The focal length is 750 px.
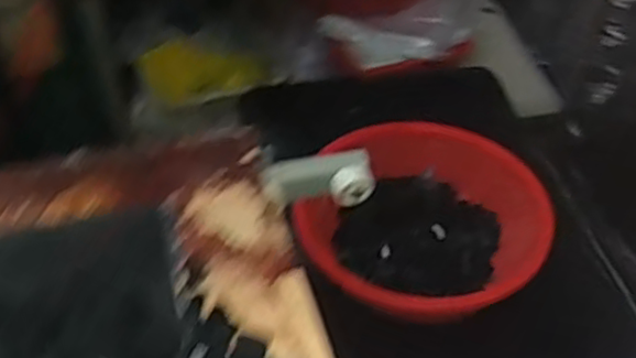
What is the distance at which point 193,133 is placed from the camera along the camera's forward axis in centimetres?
191.8

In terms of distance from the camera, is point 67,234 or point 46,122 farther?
point 46,122

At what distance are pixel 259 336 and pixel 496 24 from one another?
1.570 meters

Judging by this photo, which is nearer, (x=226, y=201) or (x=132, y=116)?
(x=226, y=201)

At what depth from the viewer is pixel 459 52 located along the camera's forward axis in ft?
5.998

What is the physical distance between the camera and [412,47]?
1824 millimetres

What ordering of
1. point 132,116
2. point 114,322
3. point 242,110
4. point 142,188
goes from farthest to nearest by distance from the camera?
point 132,116, point 242,110, point 142,188, point 114,322

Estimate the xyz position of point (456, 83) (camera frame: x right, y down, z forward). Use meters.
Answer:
(0.326, -0.226, 1.767)

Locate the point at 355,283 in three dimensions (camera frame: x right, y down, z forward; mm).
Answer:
(54, 149, 1076)

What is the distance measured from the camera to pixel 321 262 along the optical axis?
111.0 centimetres

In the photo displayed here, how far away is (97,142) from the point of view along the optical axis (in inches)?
69.87

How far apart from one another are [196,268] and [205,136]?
1.220m

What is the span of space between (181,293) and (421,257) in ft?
2.203

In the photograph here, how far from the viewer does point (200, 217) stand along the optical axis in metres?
0.741

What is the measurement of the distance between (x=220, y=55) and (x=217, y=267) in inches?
46.53

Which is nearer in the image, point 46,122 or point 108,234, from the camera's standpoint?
point 108,234

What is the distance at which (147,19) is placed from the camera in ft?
5.431

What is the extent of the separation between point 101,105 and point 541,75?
3.691 feet

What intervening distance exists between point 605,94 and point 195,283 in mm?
1570

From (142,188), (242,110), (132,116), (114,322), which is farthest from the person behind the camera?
(132,116)

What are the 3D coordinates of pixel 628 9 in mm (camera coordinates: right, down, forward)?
(731, -398, 1750)

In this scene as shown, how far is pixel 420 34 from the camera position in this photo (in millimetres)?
1790

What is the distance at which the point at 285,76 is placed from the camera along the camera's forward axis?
1894mm
